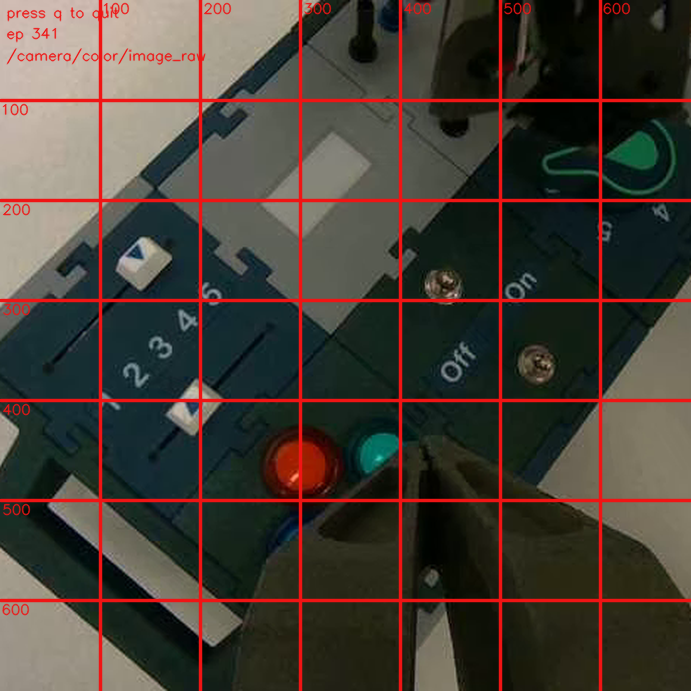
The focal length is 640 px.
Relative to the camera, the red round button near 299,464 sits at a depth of 25.4 centimetres.
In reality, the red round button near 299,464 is 3.0 centimetres wide.
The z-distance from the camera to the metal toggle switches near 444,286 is 28.4 centimetres.
